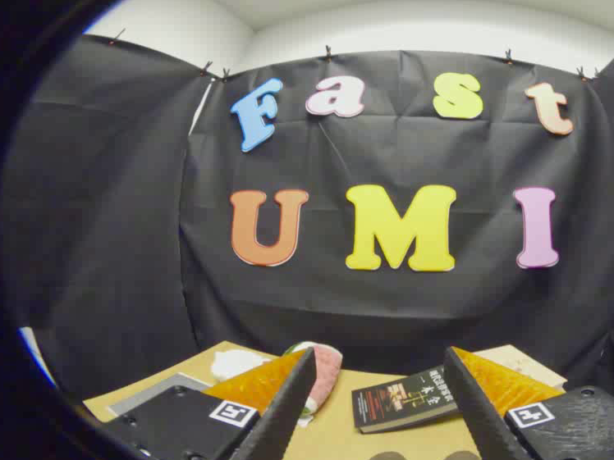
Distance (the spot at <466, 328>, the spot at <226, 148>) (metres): 1.28
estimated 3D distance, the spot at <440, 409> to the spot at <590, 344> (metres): 0.74
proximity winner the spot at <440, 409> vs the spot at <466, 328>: spot at <440, 409>
